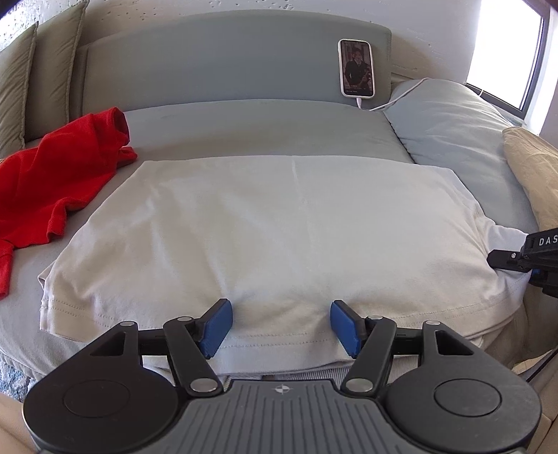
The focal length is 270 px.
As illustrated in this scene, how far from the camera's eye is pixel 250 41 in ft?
1.73

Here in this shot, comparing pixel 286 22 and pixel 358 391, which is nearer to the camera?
pixel 358 391

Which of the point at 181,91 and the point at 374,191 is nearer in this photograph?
the point at 374,191

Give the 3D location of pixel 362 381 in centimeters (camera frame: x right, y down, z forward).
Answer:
(2.2, 4.0, 5.8)

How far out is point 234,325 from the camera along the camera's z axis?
0.461 feet

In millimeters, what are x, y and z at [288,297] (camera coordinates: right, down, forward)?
(6, 42, 155)

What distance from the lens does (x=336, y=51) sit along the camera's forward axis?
1.733 ft

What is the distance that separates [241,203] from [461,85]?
0.72m

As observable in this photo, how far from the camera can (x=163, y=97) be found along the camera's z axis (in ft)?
1.88

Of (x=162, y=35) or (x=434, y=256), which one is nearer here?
(x=434, y=256)

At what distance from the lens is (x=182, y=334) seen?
0.275 ft

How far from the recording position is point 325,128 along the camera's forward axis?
1.411 feet

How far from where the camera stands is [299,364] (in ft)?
0.42

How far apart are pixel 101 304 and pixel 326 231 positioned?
0.17 metres

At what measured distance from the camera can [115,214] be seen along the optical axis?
0.20m

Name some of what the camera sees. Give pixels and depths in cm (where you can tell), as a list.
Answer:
- white shirt (280, 225): 21.1 cm
- phone (356, 69): 53.1 cm
- red garment (55, 179)
- grey sofa seat (262, 129): 41.3 cm

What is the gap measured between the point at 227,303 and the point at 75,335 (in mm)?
108

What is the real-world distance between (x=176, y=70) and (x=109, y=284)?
24.08 inches
